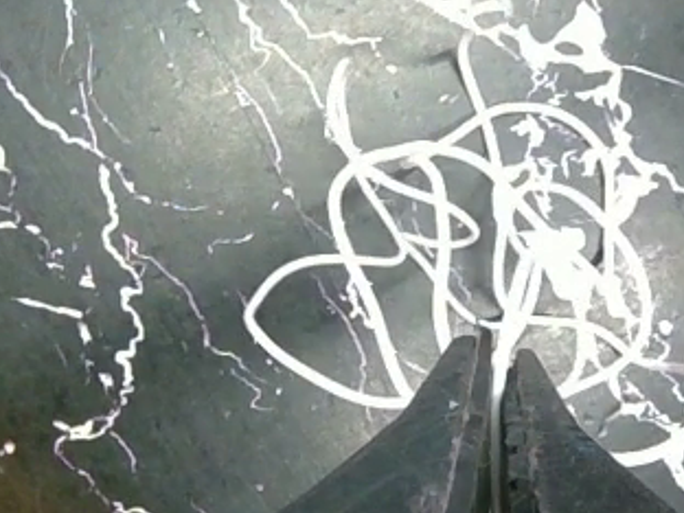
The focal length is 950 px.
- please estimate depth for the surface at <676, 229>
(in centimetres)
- Roughly 29.5cm.
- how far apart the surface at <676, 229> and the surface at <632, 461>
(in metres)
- Looks like 0.077m.
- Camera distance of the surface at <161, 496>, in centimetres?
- Looks like 29.1cm.
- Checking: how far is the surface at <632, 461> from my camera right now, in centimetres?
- Somewhere near 30.0cm.
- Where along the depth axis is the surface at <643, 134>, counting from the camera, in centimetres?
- It's about 29.2cm away.
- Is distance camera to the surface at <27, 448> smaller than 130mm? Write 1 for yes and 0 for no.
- 0
